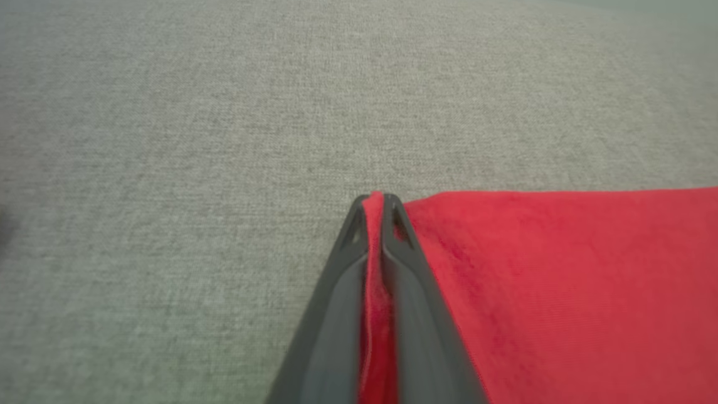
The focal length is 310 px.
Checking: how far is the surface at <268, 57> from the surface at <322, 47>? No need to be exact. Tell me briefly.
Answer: Looks like 0.03 metres.
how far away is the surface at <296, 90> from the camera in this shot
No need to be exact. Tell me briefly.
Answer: About 0.13 metres.
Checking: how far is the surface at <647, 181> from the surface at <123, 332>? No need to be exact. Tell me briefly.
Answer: Somewhere around 0.18 metres.
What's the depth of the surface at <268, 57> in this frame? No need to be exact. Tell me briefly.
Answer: I'd estimate 0.14 metres.
